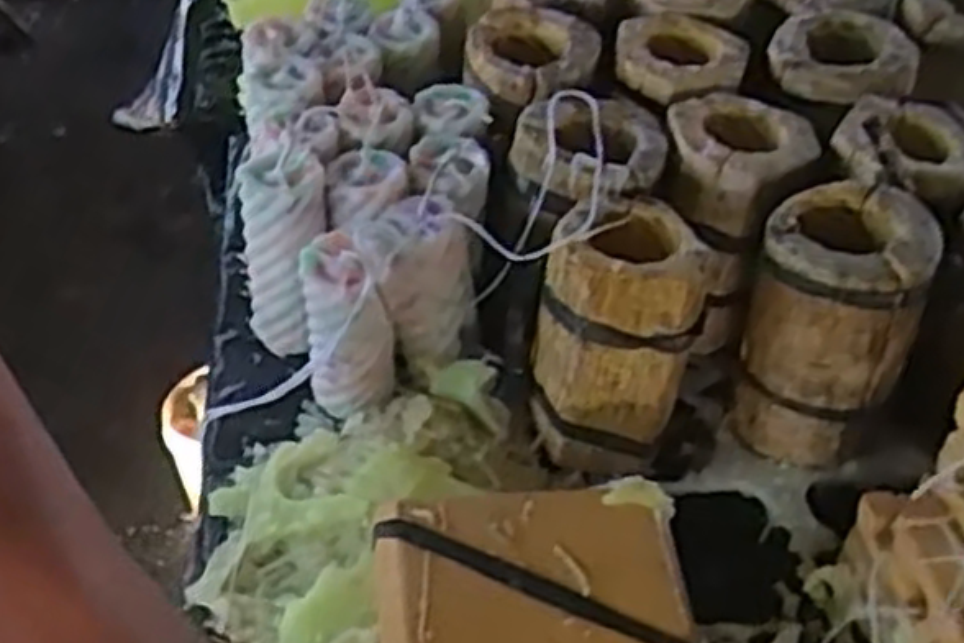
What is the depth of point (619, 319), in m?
0.659
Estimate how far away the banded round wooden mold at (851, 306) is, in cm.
70.4
